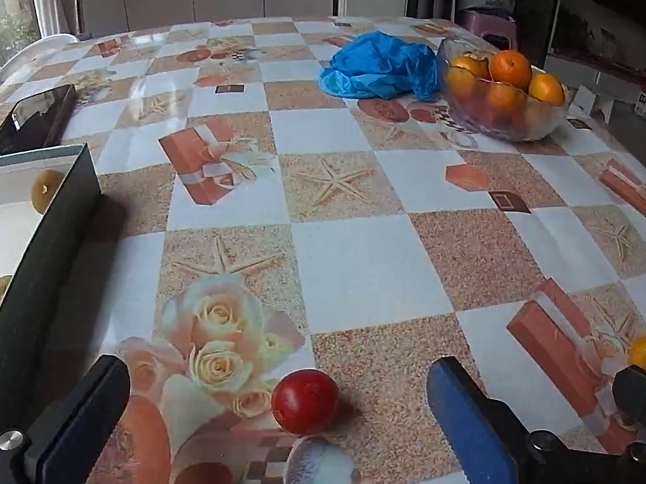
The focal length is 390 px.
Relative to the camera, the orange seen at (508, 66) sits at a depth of 263mm.
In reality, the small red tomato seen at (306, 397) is 21mm wide.
